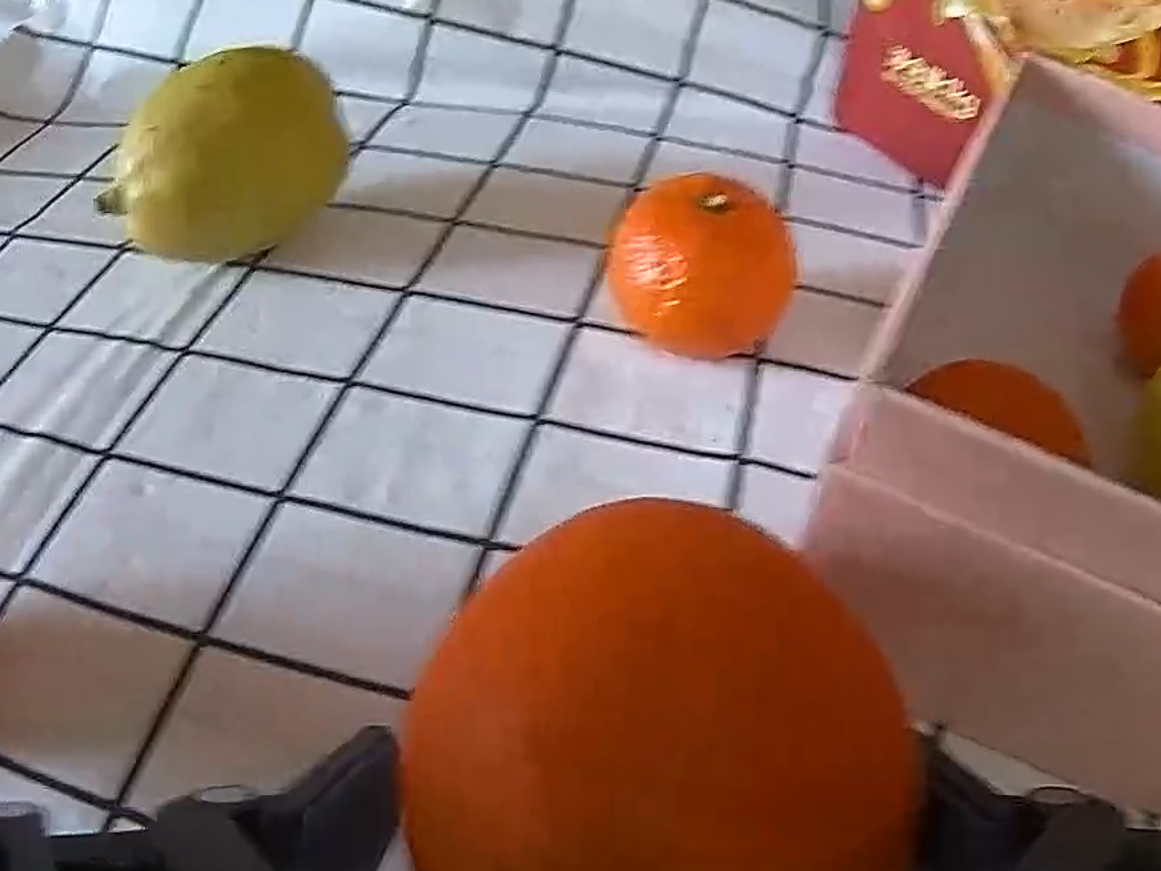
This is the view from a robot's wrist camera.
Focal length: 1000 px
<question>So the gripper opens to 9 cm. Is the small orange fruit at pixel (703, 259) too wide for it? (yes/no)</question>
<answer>no</answer>
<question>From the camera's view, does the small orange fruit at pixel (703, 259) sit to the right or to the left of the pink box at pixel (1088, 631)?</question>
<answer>left</answer>
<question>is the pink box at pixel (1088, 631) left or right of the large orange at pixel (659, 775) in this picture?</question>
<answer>right</answer>
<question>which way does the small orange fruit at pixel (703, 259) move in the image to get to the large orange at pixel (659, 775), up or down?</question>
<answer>down</answer>
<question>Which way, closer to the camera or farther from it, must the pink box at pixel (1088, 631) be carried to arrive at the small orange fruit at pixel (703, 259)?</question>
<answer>farther</answer>
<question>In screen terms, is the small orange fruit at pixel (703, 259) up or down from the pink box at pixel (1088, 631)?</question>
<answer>up</answer>
